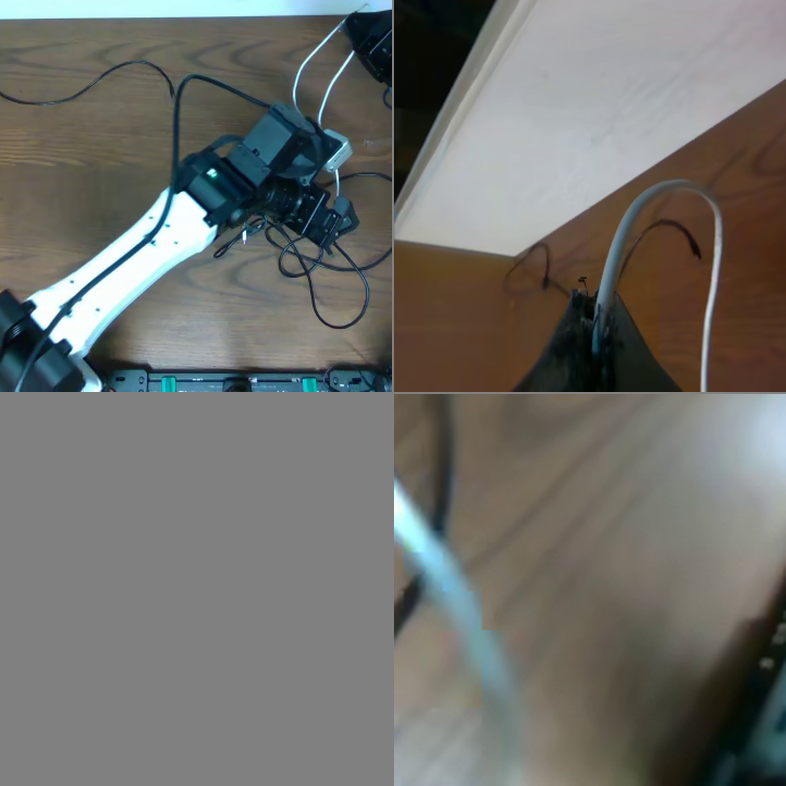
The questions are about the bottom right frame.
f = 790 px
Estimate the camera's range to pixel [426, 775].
33.2cm
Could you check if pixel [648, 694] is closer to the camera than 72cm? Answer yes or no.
yes
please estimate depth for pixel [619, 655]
40.1cm
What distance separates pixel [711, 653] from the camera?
44.1cm
